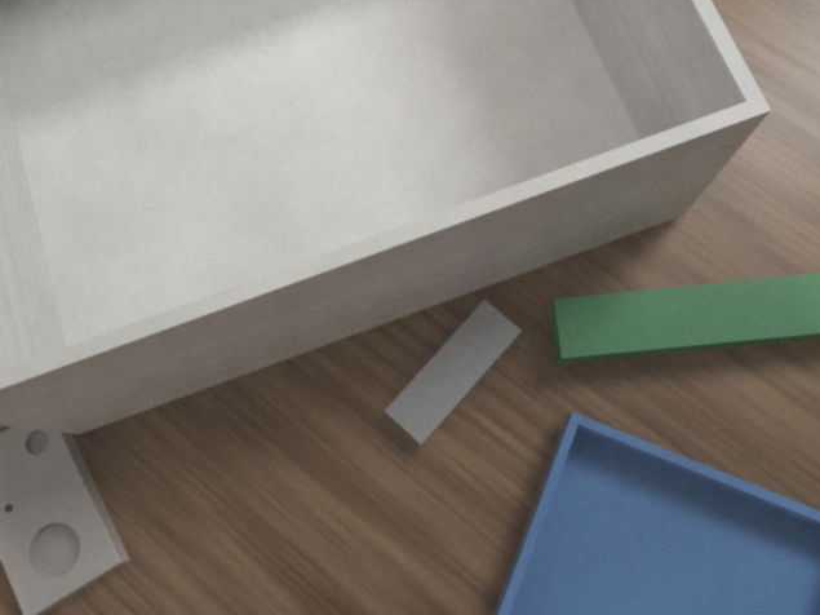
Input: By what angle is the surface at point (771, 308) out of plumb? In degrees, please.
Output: 90
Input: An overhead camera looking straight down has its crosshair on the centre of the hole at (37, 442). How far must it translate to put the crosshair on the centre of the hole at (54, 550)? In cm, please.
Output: 5.2
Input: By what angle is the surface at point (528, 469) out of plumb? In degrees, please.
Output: 90
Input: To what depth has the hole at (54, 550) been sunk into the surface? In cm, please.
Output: 0.6
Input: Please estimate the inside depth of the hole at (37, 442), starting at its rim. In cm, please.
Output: 0.4
